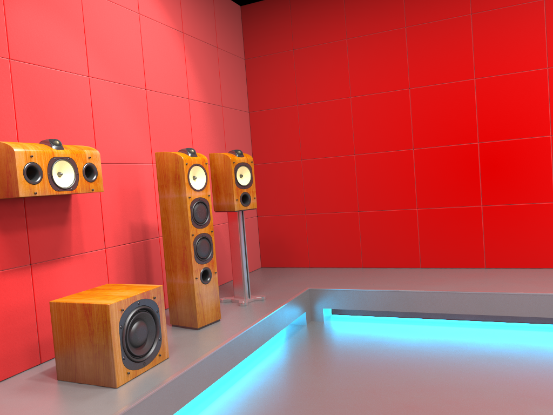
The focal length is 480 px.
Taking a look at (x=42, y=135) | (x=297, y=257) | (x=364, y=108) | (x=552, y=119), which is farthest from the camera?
(x=297, y=257)

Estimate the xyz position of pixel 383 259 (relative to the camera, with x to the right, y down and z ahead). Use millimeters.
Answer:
(926, 453, 4159)

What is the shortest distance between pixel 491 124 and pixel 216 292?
2.49 meters

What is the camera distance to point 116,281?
2879mm

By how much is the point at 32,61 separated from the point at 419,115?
2.85 meters

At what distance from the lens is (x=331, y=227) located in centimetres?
433

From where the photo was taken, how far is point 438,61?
3.85m

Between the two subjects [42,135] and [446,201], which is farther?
[446,201]

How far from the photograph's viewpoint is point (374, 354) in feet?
9.31

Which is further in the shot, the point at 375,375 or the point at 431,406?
the point at 375,375

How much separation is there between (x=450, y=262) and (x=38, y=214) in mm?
3064

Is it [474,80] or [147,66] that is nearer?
[147,66]

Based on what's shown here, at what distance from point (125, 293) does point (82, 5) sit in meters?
1.70

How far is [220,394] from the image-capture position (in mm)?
2452

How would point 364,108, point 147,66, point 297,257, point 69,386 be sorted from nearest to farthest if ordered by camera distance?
1. point 69,386
2. point 147,66
3. point 364,108
4. point 297,257

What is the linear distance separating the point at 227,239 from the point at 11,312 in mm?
2035

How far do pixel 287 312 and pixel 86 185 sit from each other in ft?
5.04

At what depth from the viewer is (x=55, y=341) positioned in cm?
214

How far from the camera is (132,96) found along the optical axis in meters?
3.09

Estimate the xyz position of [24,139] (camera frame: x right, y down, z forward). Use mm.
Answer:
(-1242, -334, 2360)

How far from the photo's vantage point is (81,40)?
8.93 ft

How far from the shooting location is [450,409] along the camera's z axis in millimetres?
2122

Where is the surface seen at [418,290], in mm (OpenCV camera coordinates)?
(971, 566, 3269)
